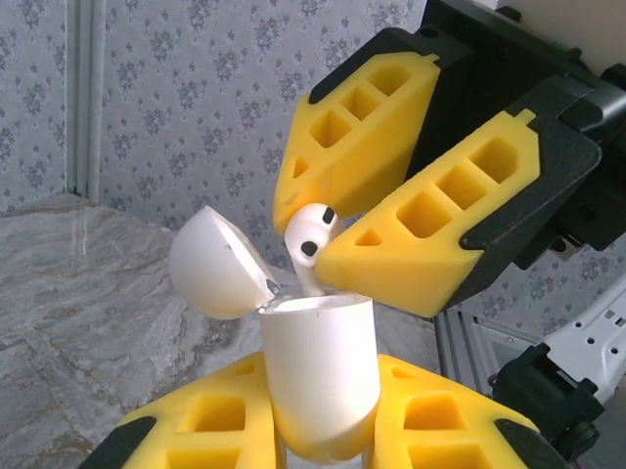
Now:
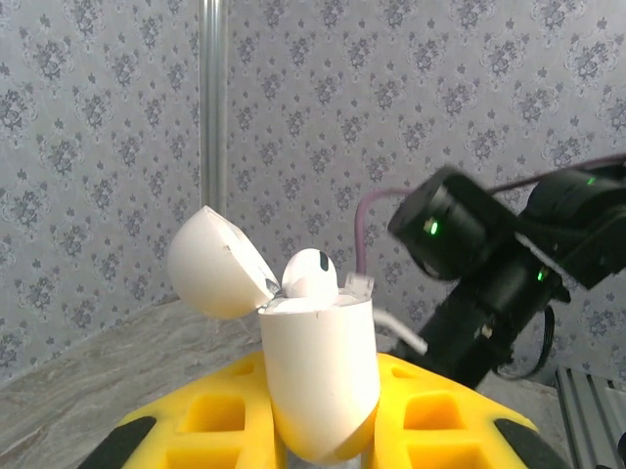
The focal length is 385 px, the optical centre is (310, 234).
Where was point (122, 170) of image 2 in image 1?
out of view
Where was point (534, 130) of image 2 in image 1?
hidden
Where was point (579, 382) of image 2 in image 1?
[452, 318]
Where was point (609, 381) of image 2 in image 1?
[475, 317]
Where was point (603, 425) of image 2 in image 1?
[467, 354]
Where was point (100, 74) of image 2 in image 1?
out of view
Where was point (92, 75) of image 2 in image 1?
out of view
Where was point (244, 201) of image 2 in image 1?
[126, 102]
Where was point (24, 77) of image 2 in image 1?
out of view
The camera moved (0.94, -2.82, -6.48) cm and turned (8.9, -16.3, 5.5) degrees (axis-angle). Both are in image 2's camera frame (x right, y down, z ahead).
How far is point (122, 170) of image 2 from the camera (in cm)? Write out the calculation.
Match in image 1: out of view, so can't triangulate
Depth ≈ 64.7 cm
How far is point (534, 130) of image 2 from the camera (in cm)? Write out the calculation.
Match in image 1: hidden, so can't triangulate
Depth ≈ 59.6 cm
